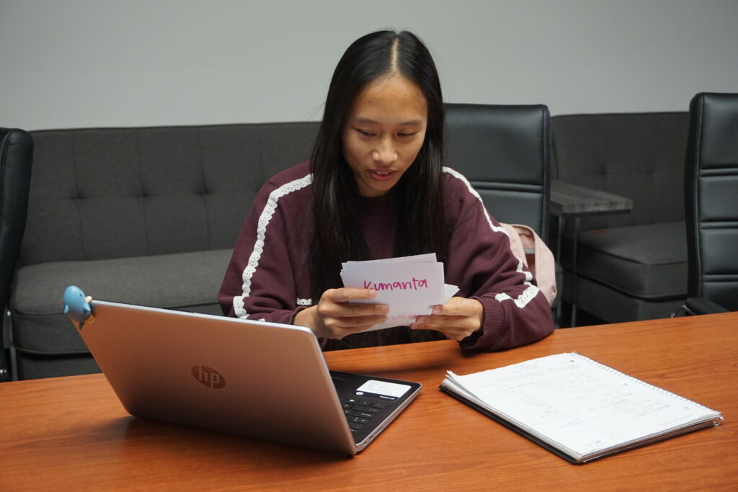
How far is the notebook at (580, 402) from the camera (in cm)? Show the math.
Endpoints: (440, 386), (721, 421)
Actual size ~ 37.5 cm
Size in the image = sqrt((721 - 440)**2 + (421 - 386)**2) = 283 px
Focal length ~ 980 px
Distance = focal length * actual size / size in the image = 980 * 37.5 / 283 = 129.9 cm
